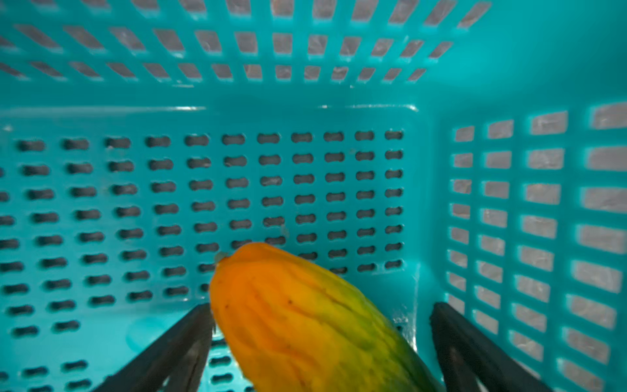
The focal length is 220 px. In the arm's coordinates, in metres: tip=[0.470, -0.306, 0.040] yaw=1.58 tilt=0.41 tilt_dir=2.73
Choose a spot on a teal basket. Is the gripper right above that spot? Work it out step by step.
Teal basket: pixel (403, 139)
Where the gripper would land: (315, 320)
Error right in the image: about 0.046 m
Error up in the image: about 0.074 m
Image right, in the arm's axes = (cos(yaw), sin(yaw)) = (cos(1.58), sin(1.58)) = (-0.009, 1.000)
Image up, in the arm's axes = (-sin(yaw), cos(yaw)) = (-1.000, -0.009)
Move = error right * image right + error up * image up = 0.046 * (-0.009, 1.000) + 0.074 * (-1.000, -0.009) = (-0.074, 0.045) m
Target = tip + move = (0.470, -0.306) + (-0.074, 0.045) = (0.396, -0.261) m
Distance to move = sqrt((-0.074)^2 + 0.045^2) = 0.087 m
Lined up (within 0.02 m)? 0.087 >= 0.02, so no
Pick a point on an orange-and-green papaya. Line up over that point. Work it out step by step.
Orange-and-green papaya: pixel (310, 338)
Where the gripper would land: (315, 320)
Error right in the image: about -0.007 m
Error up in the image: about 0.012 m, ignoring height (the point only appears below the landing spot because of the viewpoint)
Image right, in the arm's axes = (cos(yaw), sin(yaw)) = (cos(1.58), sin(1.58)) = (-0.009, 1.000)
Image up, in the arm's axes = (-sin(yaw), cos(yaw)) = (-1.000, -0.009)
Move = error right * image right + error up * image up = -0.007 * (-0.009, 1.000) + 0.012 * (-1.000, -0.009) = (-0.012, -0.007) m
Target = tip + move = (0.470, -0.306) + (-0.012, -0.007) = (0.458, -0.313) m
Distance to move = sqrt((-0.012)^2 + (-0.007)^2) = 0.014 m
Lined up before moving (within 0.02 m)? 0.014 < 0.02, so yes
